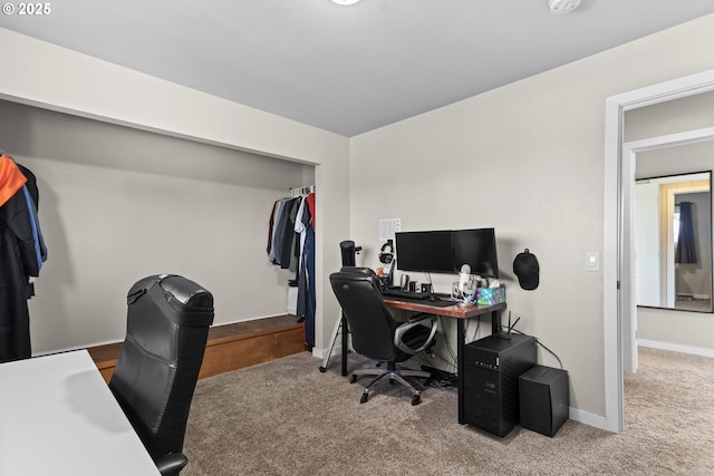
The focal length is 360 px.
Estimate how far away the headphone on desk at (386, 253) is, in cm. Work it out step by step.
Edges: (388, 239), (388, 264)
Real span: about 26.0 cm
Apparent span = 264 - 239 = 25 px
Distance from the camera = focal length * real span / apparent span = 360 * 26.0 / 25 = 374.4 cm
